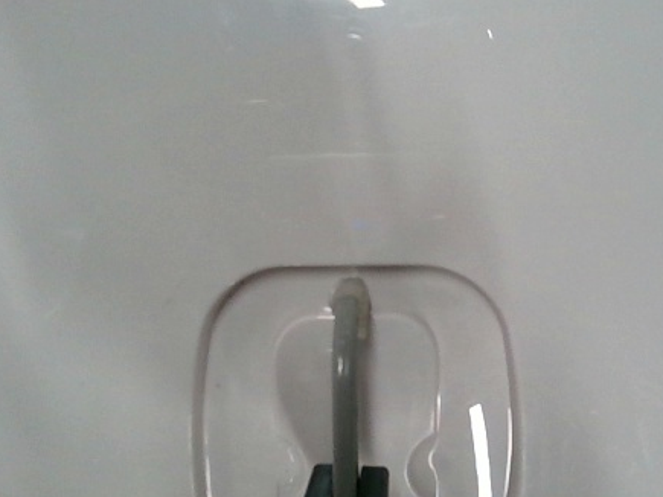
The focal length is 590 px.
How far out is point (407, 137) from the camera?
15.8 cm

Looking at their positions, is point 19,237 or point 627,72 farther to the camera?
point 19,237

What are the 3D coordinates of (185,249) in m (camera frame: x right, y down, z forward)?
(-0.040, 0.001, 0.168)

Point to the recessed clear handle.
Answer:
[348, 368]

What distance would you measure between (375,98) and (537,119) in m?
0.04

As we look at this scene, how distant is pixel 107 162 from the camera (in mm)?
169

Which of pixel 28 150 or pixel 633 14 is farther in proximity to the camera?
pixel 28 150

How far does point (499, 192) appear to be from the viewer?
0.16 meters

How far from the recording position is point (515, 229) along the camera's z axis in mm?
156

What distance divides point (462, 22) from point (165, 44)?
77 mm

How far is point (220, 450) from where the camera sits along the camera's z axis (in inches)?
6.83

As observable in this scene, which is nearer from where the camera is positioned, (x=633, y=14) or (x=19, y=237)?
(x=633, y=14)

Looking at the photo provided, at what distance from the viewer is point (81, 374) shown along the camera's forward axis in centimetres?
17.6

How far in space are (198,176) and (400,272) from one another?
61mm

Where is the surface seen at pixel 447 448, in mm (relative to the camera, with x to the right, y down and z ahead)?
(33, 58, 164)

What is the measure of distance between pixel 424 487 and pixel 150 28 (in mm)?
147

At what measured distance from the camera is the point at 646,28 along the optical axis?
14.7 centimetres

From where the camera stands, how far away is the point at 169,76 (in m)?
0.16
